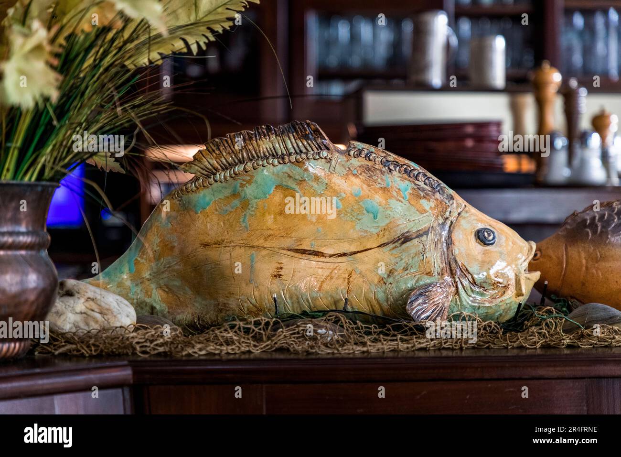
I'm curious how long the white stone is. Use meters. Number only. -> 0.11
